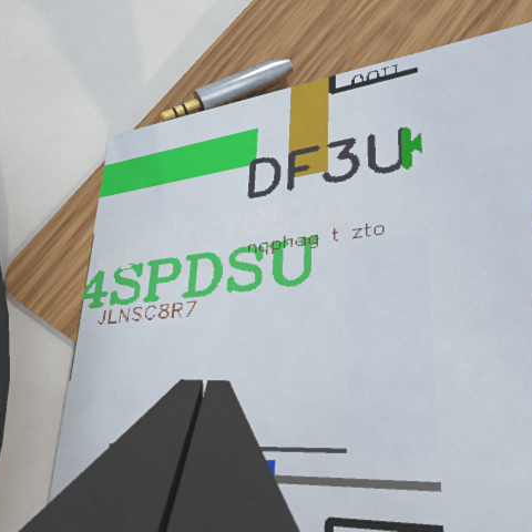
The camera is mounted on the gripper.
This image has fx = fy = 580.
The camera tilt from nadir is 21 deg.
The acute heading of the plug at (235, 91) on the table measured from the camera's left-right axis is 30 deg.
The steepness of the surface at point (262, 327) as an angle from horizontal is 31 deg.
